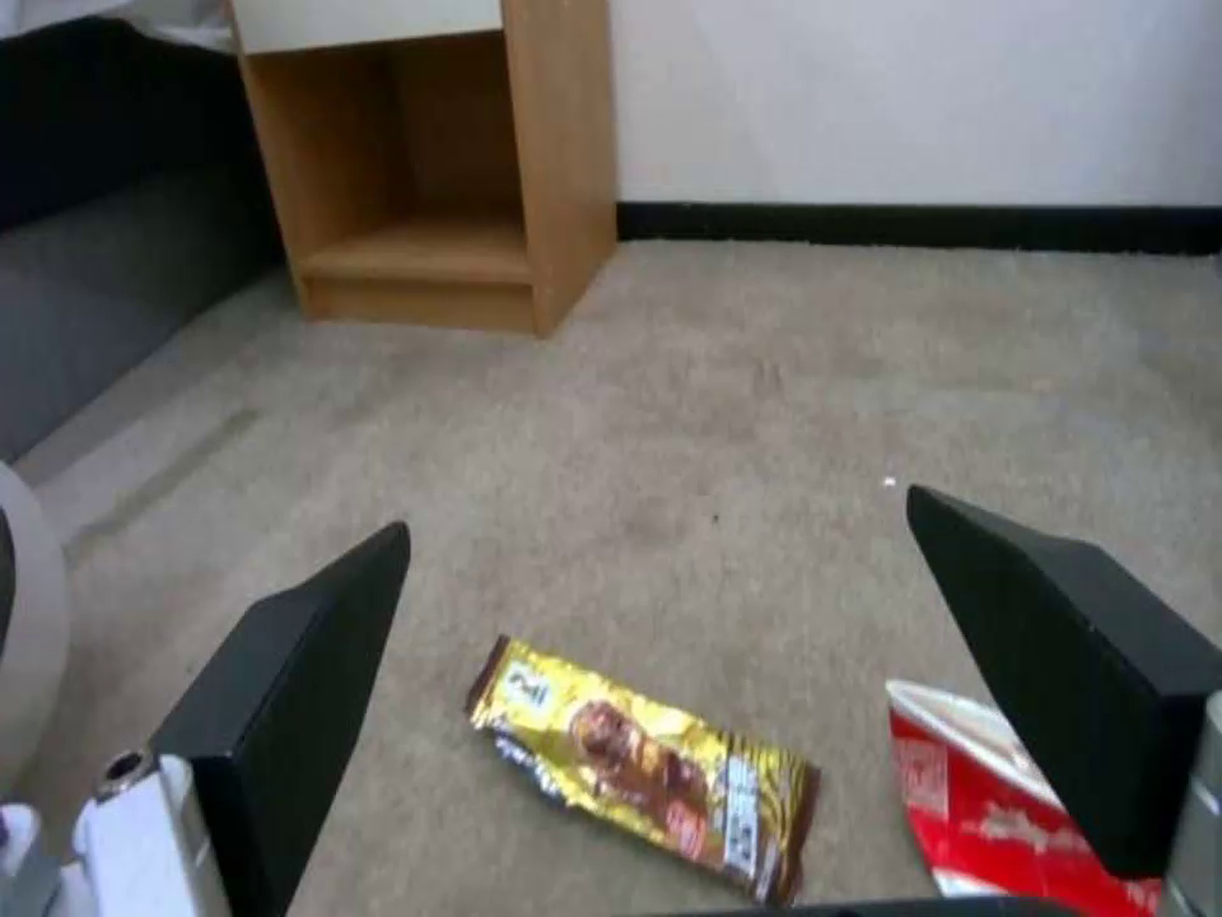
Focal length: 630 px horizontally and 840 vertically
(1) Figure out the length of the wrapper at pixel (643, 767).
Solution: 20.2 cm.
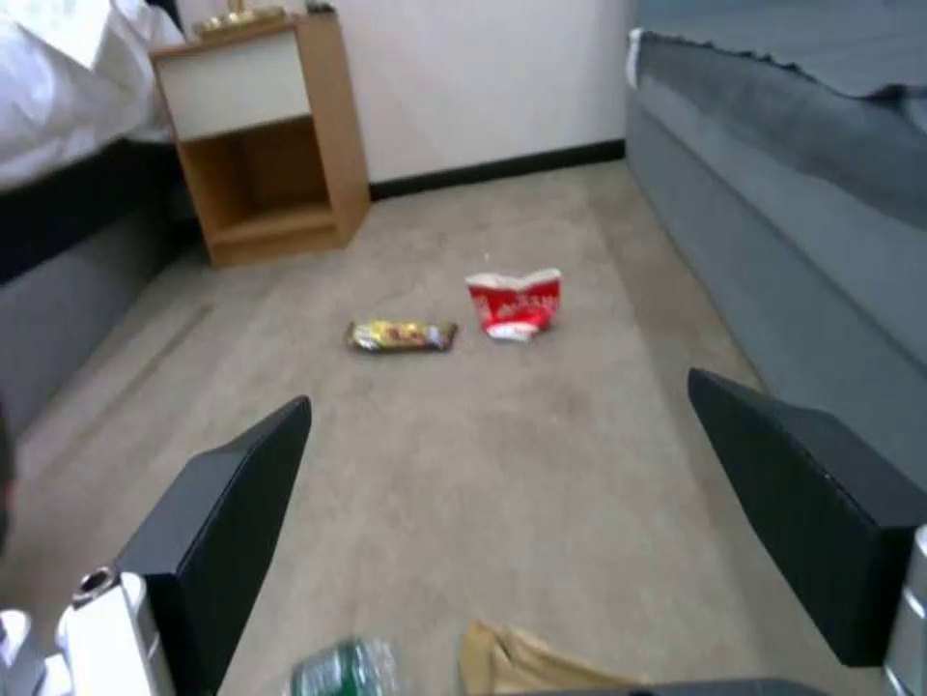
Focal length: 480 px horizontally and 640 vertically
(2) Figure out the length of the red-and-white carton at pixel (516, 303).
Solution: 14.7 cm.
